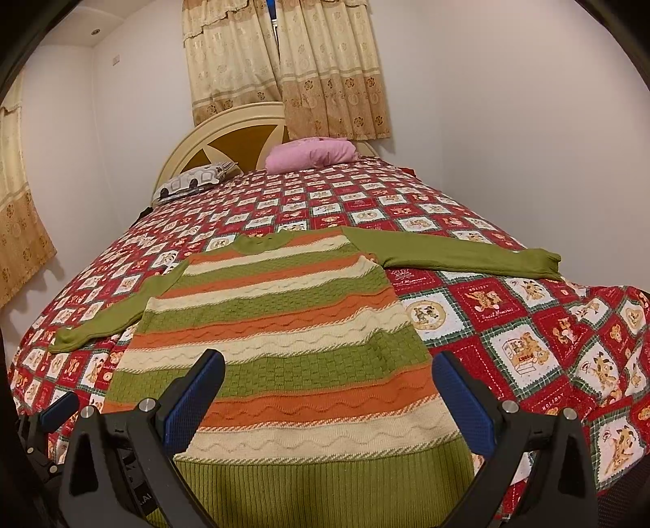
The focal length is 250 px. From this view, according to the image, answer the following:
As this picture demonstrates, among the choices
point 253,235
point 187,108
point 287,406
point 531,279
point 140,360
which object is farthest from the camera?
point 187,108

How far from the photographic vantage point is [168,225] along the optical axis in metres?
0.92

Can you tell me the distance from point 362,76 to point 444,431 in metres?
2.07

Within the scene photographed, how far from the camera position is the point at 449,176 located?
183.9 cm

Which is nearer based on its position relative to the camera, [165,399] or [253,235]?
[165,399]

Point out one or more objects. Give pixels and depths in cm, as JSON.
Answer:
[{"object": "walls", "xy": [507, 122], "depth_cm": 94.1}]

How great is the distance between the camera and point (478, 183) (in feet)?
4.83

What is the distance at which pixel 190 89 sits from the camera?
132.0 centimetres

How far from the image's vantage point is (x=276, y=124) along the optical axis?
61.56 inches

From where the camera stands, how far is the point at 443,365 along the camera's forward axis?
3.92 inches

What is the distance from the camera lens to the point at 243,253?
50.8cm

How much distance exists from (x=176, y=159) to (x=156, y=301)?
182.3 centimetres

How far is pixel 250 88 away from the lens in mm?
1412

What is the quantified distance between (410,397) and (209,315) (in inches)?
11.15

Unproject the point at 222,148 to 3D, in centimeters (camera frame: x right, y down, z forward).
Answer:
(-79.9, -100.4, 160.6)

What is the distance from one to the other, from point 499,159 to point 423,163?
80.0 centimetres

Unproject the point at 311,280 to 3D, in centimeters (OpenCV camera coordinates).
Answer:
(-2.2, 0.1, 37.1)
